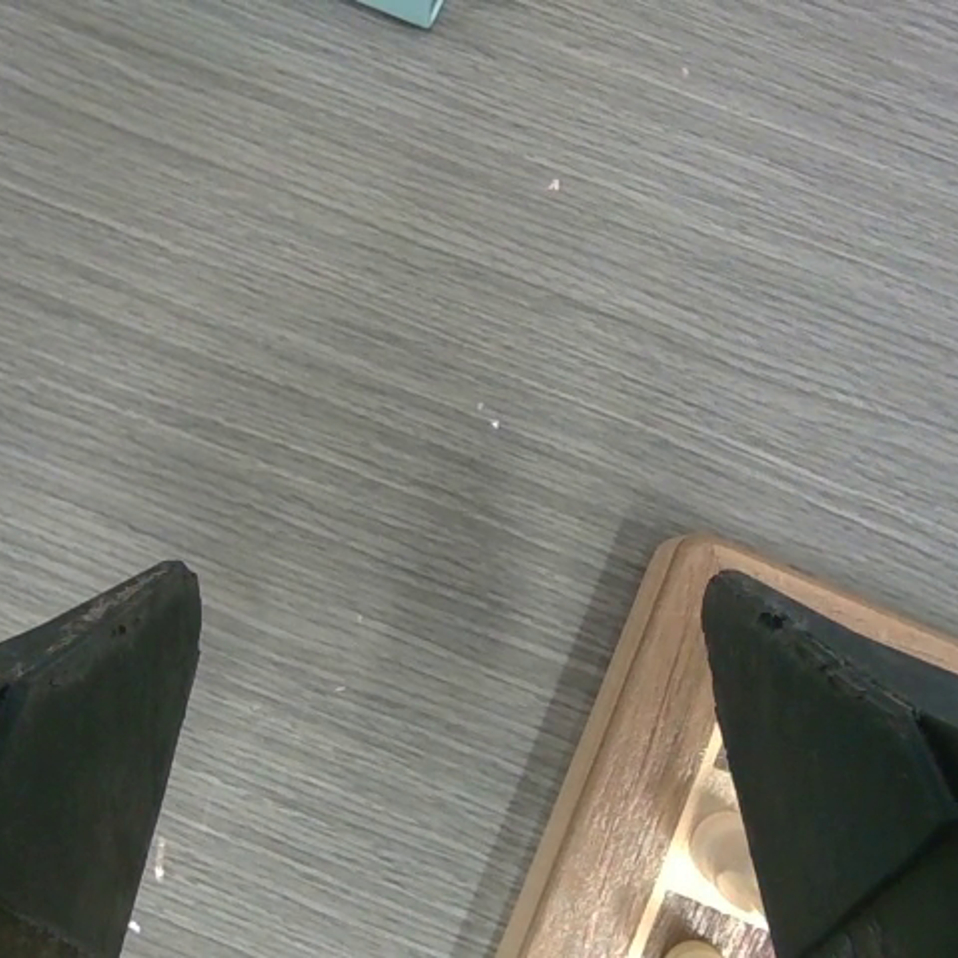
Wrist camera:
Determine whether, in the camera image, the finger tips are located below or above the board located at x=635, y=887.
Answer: In the camera image, the finger tips are above the board located at x=635, y=887.
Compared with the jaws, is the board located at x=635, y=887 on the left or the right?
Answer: It's right for the board located at x=635, y=887.
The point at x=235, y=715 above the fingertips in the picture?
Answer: No.
